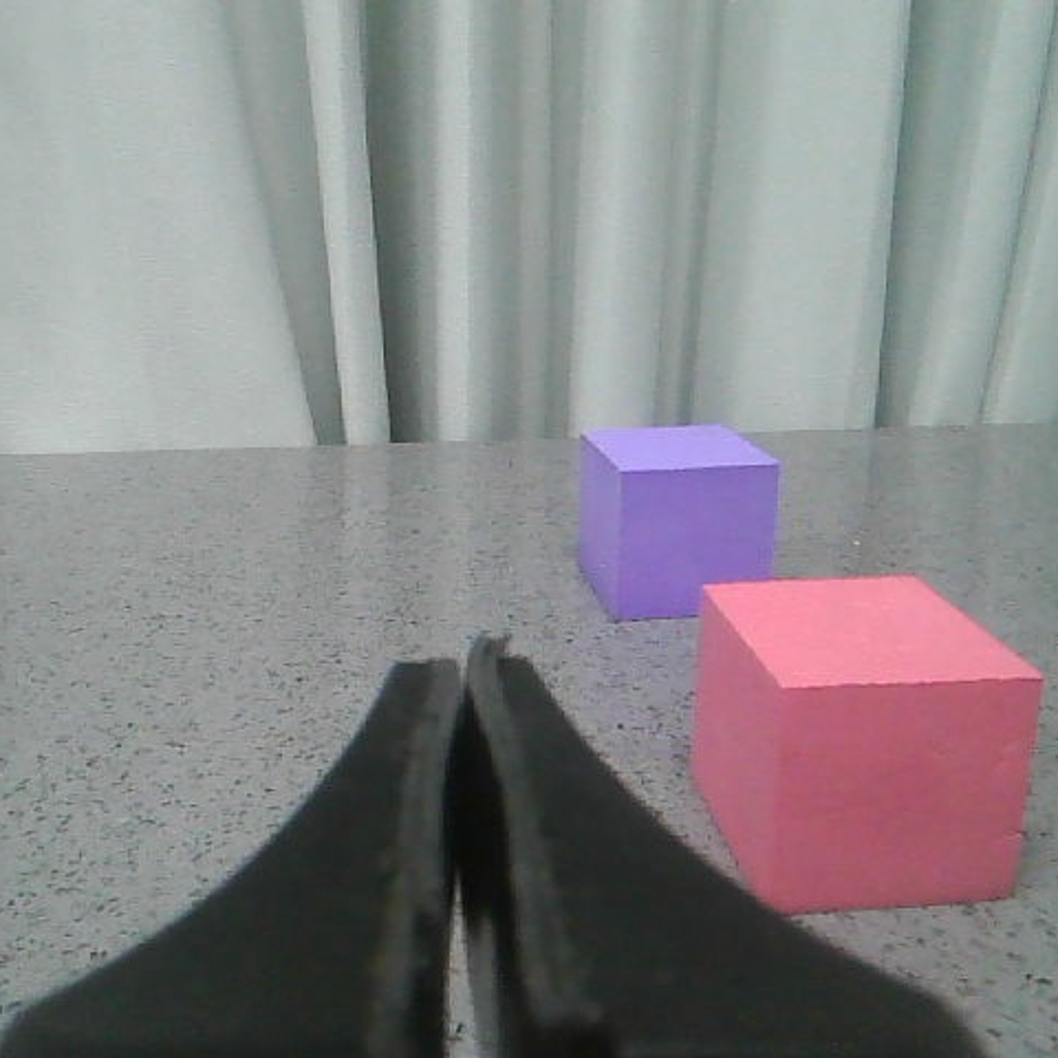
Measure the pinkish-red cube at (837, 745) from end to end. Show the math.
Physical size ≈ 8.2 cm
Endpoints: (693, 745), (1032, 745)
Size in the image = 1032 - 693 = 339 px
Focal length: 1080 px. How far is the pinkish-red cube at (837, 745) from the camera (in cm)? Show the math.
Depth = focal length * physical size / size in the image = 1080 * 8.2 / 339 = 26.1 cm
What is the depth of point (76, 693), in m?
0.36
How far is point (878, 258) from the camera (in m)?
0.65
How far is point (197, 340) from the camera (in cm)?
62.9
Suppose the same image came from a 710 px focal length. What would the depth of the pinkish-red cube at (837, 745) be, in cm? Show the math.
Depth = focal length * physical size / size in the image = 710 * 8.2 / 339 = 17.2 cm
